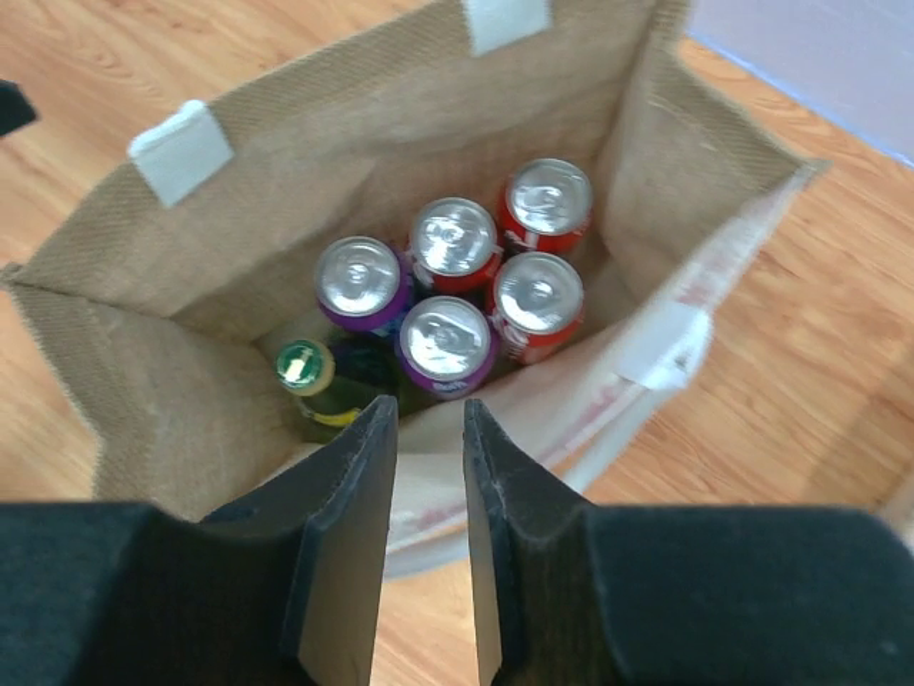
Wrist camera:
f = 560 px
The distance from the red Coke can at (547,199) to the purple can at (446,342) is 12 cm.
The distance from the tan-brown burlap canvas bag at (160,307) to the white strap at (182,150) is 9 cm.
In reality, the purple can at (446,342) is 6 cm wide.
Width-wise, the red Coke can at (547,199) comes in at 6 cm.
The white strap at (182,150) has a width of 4 cm.
